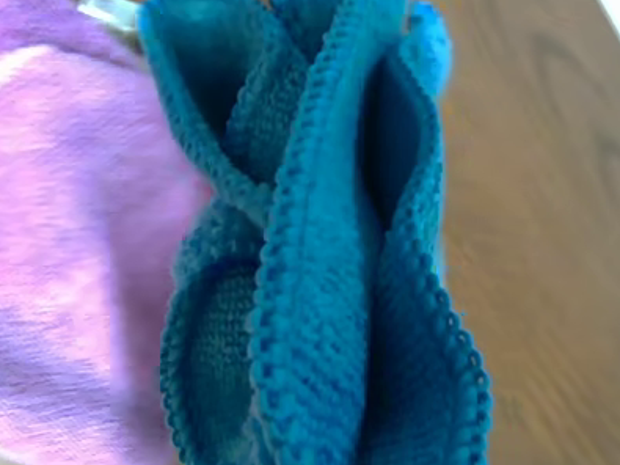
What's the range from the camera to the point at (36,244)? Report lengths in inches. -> Approx. 6.2 inches
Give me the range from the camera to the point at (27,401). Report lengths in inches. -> Approx. 5.9 inches
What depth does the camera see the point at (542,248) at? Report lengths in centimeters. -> Approx. 40.6 centimeters
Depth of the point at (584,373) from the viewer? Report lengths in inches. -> Approx. 16.8 inches
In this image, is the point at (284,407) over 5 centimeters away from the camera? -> Yes
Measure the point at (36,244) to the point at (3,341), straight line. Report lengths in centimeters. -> Approx. 3.1 centimeters
